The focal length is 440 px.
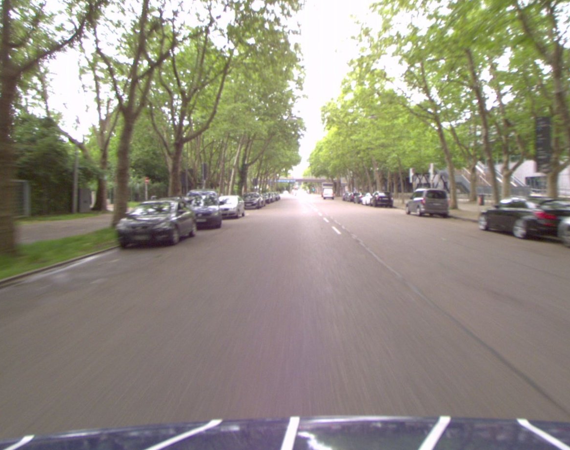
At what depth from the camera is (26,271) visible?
33.8 ft

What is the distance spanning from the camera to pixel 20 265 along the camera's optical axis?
10852 millimetres

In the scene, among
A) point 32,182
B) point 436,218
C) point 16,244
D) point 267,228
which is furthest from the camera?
point 32,182

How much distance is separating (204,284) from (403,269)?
12.8 ft

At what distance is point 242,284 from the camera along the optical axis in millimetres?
8157

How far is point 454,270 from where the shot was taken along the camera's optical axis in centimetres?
879

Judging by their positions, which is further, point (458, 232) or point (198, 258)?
point (458, 232)

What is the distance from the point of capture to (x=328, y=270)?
891 centimetres

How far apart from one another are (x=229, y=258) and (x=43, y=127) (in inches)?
1014

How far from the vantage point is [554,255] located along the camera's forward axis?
35.4ft

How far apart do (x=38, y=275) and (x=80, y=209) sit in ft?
70.7

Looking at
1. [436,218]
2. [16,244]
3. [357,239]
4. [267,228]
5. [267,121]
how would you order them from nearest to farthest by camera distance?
[16,244]
[357,239]
[267,228]
[436,218]
[267,121]

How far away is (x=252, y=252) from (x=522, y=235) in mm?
8980

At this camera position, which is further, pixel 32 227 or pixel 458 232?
pixel 32 227

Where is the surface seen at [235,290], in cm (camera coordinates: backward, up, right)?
(-773, -110, -83)

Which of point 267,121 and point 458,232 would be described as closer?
point 458,232

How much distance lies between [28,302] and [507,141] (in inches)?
1570

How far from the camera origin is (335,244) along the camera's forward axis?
42.8ft

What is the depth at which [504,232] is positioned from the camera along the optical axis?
17.3m

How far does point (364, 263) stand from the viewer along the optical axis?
9.61 metres

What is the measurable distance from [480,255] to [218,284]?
21.3 feet

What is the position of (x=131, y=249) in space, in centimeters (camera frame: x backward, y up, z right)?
(-1424, -73, -484)

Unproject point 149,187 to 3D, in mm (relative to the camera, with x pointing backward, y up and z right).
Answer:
(-39599, 3373, -11955)
